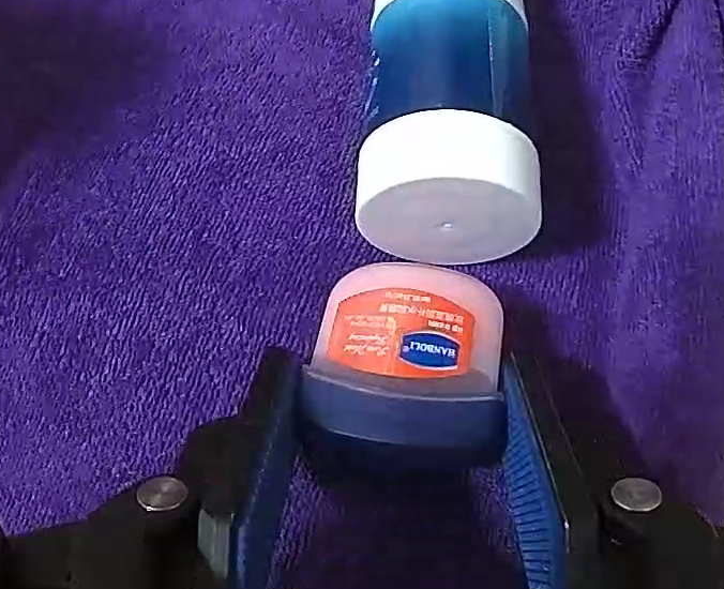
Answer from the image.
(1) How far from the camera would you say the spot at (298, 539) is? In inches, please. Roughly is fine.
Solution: 5
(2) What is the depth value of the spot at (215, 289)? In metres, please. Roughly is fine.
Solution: 0.14
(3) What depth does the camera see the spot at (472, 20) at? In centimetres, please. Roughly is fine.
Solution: 12
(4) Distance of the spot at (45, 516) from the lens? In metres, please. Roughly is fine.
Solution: 0.12
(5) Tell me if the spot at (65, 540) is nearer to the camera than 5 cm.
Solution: No.
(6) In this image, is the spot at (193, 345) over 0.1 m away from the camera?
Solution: Yes.
